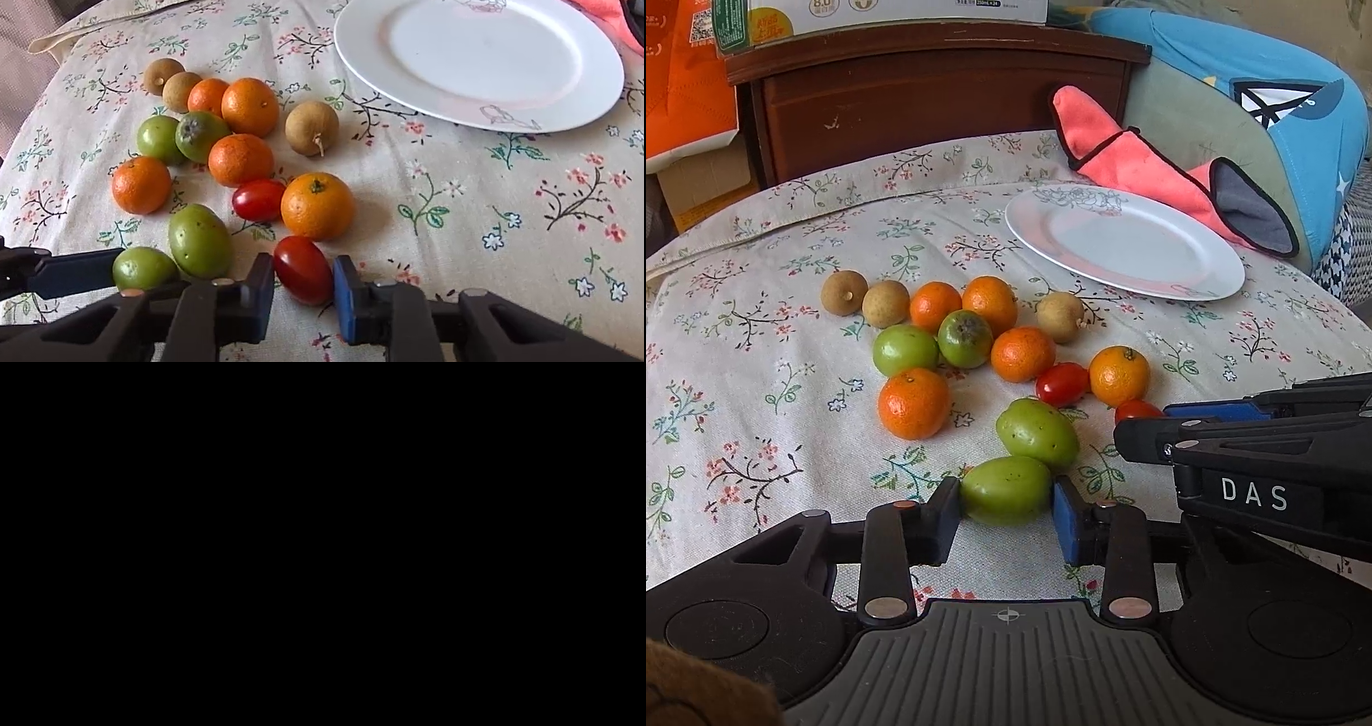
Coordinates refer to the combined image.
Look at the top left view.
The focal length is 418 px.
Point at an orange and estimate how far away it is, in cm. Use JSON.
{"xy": [318, 206], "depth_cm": 17.2}
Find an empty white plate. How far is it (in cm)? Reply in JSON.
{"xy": [478, 59], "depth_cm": 25.0}
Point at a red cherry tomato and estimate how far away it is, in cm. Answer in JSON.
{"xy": [302, 277], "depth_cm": 14.4}
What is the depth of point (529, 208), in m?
0.175
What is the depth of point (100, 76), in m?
0.336
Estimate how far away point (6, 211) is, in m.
0.249
